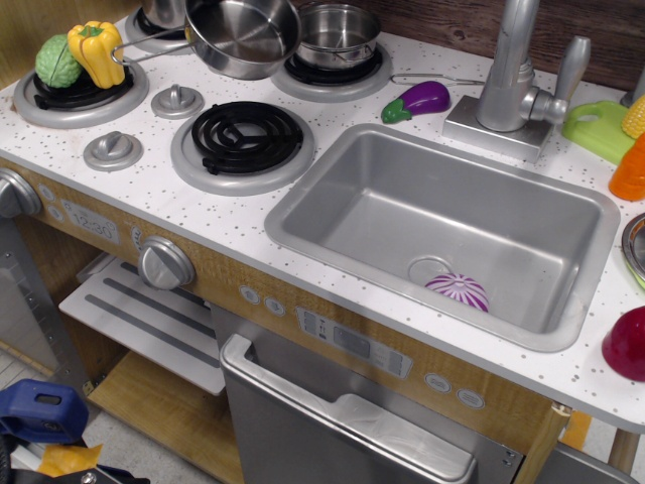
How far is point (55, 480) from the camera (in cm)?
25.8
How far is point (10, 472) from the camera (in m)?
0.261
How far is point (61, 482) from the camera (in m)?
0.257
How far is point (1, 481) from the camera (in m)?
0.258
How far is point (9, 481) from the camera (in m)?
0.258
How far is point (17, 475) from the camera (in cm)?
26.0
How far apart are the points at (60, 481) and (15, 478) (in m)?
0.020
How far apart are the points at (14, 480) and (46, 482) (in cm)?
1.4
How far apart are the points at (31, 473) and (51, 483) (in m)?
0.011
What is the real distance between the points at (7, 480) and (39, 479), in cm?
1.4
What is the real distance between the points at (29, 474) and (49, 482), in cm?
1.0
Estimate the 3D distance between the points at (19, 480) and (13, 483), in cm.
0.2
